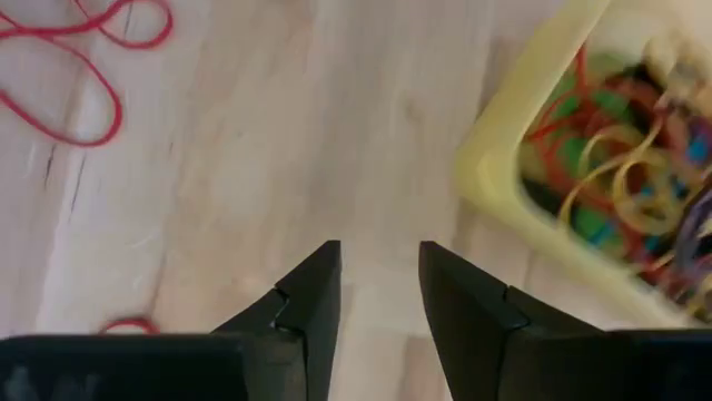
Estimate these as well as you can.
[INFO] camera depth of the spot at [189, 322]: 0.162m
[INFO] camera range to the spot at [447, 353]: 0.088m
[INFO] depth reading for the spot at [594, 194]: 0.152m
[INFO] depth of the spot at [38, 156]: 0.152m
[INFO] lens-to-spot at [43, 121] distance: 0.152m
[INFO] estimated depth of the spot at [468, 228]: 0.181m
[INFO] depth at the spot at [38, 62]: 0.151m
